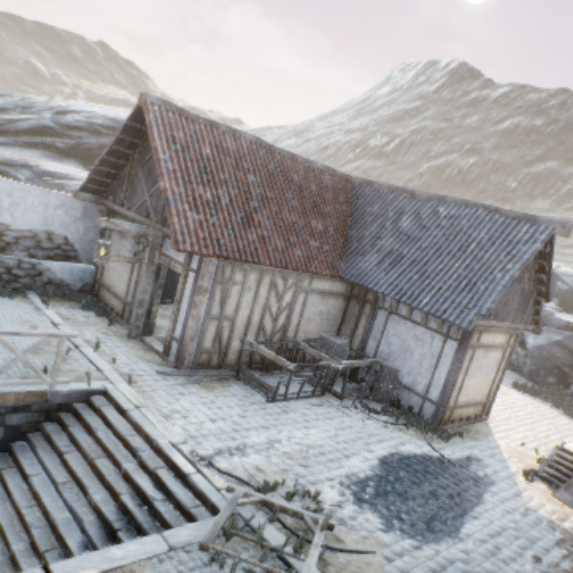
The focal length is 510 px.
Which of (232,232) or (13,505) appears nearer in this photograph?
(13,505)

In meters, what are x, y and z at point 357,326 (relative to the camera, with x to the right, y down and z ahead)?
(2.20, 1.24, 15.28)

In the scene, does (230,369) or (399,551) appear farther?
(230,369)

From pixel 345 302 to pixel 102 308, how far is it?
710 centimetres

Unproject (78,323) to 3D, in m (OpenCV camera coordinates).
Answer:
(-5.45, 1.02, 13.95)

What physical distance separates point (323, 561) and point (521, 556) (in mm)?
3829

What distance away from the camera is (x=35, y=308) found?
14.2 m

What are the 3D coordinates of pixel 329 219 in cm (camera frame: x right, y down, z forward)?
(136, -201, 1577)

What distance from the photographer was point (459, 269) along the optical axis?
1313cm

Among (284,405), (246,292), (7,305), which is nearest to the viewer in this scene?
(284,405)

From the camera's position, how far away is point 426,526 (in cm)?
835

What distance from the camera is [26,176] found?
2234 centimetres

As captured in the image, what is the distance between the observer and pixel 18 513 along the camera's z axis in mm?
8427

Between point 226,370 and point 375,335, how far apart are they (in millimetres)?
4556

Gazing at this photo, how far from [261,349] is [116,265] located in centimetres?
559

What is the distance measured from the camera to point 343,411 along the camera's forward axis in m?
12.4

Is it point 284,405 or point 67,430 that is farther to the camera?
point 284,405

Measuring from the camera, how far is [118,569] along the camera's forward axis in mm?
5964

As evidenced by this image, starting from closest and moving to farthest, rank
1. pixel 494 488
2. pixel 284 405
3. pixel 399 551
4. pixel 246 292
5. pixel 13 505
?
1. pixel 399 551
2. pixel 13 505
3. pixel 494 488
4. pixel 284 405
5. pixel 246 292

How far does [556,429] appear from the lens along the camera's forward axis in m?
15.9

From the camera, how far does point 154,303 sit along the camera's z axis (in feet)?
45.2

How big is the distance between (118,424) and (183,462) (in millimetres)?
1802

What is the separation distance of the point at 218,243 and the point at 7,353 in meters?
4.94
